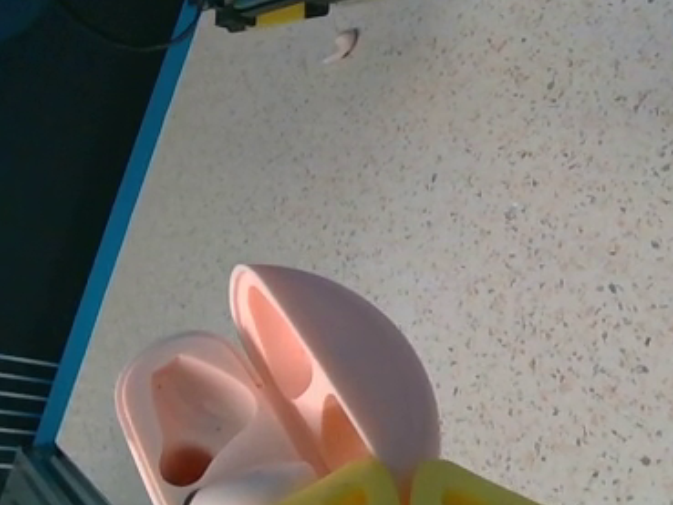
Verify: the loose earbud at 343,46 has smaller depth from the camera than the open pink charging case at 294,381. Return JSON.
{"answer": false}
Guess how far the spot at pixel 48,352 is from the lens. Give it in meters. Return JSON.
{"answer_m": 0.776}
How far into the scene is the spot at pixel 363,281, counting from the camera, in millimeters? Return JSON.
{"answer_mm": 435}
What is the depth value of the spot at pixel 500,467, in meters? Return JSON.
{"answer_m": 0.328}
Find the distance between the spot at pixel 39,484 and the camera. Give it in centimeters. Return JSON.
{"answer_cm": 70.6}
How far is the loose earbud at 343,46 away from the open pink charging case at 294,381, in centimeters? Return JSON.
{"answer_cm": 43.7}
